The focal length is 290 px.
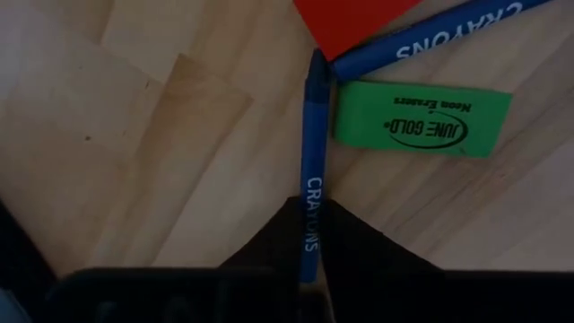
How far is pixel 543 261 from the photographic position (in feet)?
0.359

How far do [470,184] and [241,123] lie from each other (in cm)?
8.0

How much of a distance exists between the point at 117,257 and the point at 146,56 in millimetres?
87

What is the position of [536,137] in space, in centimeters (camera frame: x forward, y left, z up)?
(9.0, -7.8, 0.8)

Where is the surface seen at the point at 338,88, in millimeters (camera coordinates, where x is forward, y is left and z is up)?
(87, -15, 23)

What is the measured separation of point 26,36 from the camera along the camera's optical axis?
0.088 m

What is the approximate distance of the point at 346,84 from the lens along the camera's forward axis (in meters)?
0.085

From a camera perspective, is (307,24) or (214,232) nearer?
(307,24)

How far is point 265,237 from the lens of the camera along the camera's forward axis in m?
0.073

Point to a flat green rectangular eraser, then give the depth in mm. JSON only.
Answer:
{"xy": [421, 120], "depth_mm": 86}

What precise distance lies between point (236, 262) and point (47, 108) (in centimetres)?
8.9

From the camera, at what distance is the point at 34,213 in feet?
0.385

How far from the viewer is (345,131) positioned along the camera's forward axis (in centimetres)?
9.0

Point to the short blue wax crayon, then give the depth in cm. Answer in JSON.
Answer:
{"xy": [310, 153], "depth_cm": 9.0}

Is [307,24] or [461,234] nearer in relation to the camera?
[307,24]

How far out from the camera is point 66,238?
122 millimetres

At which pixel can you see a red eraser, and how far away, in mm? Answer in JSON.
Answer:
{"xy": [353, 18], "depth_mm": 73}

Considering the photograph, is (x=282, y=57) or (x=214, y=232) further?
(x=214, y=232)

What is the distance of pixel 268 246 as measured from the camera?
68 millimetres
